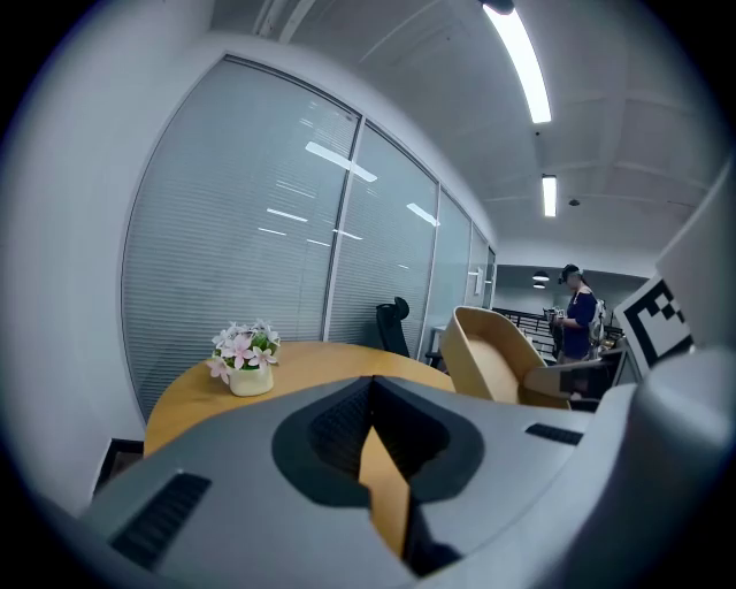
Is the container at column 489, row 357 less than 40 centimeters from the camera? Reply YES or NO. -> YES.
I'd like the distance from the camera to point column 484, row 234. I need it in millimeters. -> About 2824 millimeters.
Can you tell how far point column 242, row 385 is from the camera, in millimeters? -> About 370 millimeters.
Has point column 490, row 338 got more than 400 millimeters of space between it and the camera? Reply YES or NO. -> NO.
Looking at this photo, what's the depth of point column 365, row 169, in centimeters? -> About 106.2 centimeters.
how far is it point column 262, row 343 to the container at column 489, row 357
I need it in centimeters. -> About 53.3 centimeters.
